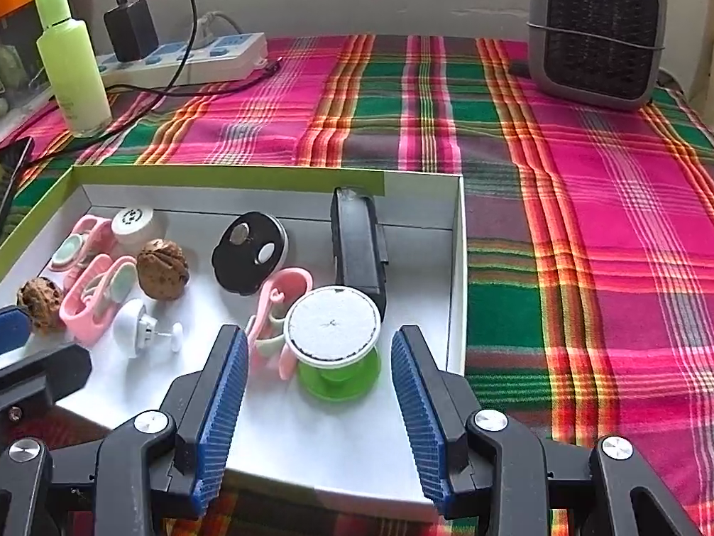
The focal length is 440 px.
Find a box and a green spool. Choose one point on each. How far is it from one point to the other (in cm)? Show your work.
Box: pixel (297, 446), depth ≈ 14.9 cm
Green spool: pixel (332, 327), depth ≈ 14.9 cm
Offset in the image plane ≈ 4.8 cm
Depth offset = 14.9 − 14.9 = 0.0 cm
Total distance = √(offset in the image plane² + depth offset²) = √(4.8² + 0.0²) = 4.8 cm
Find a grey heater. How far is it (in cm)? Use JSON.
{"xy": [596, 25], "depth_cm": 25.9}
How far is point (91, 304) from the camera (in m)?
0.188
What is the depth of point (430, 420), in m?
0.080
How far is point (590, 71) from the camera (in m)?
0.283
